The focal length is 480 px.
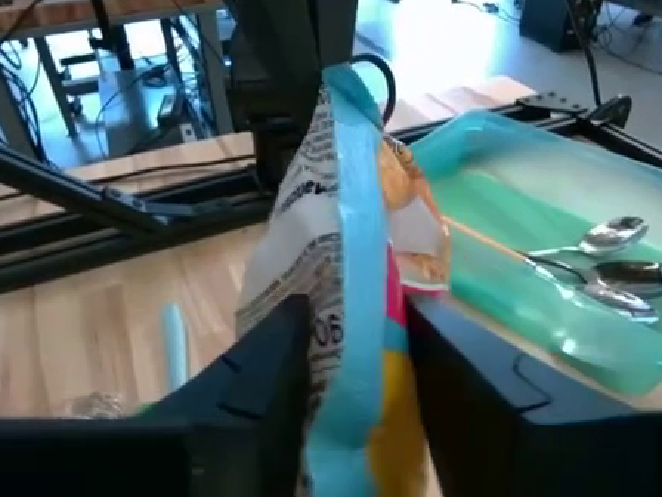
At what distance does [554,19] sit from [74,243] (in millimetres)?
3686

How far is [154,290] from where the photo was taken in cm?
39.7

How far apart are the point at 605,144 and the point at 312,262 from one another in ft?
1.923

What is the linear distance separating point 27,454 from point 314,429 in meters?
0.056

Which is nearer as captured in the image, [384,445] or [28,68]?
[384,445]

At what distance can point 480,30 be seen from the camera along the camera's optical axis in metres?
3.565

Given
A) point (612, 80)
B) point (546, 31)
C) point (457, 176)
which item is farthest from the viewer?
point (546, 31)

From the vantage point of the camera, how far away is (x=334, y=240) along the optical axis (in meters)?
0.090

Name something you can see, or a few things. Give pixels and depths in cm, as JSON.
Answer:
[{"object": "packet", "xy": [345, 234], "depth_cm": 8.8}]

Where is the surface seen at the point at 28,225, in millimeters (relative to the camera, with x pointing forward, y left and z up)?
(432, 277, 21)

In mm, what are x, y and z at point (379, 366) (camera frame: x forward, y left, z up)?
(85, -8, -21)

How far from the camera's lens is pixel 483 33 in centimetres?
353.3

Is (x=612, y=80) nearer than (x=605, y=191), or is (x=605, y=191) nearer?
(x=605, y=191)

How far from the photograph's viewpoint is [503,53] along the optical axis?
3.162 m

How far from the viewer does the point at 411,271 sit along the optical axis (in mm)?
106

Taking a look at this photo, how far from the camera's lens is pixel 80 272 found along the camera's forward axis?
414 mm

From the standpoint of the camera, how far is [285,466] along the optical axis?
7.1 cm

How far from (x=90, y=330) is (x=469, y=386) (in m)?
0.355
